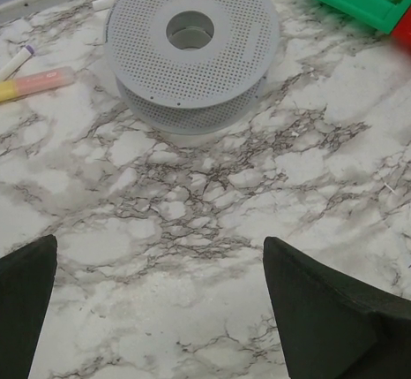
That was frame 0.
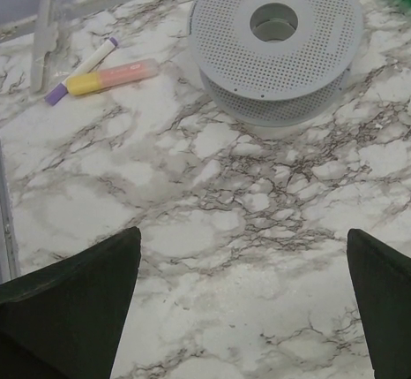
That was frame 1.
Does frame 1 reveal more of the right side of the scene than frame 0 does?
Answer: No.
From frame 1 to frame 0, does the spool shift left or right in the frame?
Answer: Left.
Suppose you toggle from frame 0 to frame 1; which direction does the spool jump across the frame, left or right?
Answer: Right.
